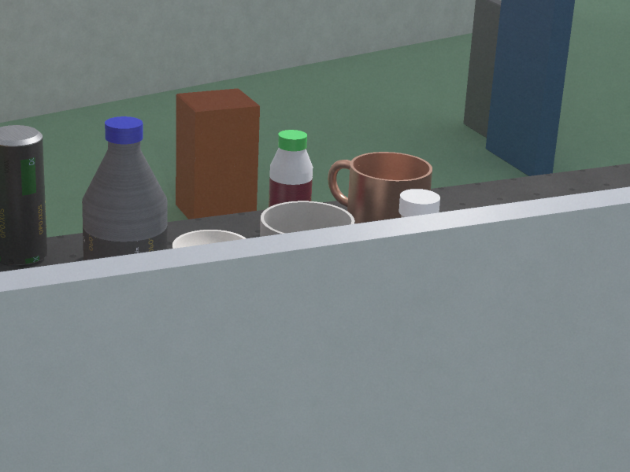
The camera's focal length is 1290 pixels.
Prompt: Quick one: depth of the can @ x=22, y=197 (cm)?
Response: 125 centimetres

Prompt: For this photo, is the point at x=542, y=200 or the point at x=42, y=199 closer to the camera?
Response: The point at x=542, y=200

Prompt: How far does the can @ x=22, y=197 sit from the point at x=31, y=133 (cm)?
Response: 6 centimetres

Prompt: Tell me the distance between the camera and the point at x=350, y=149. Use cm.
Response: 442 centimetres

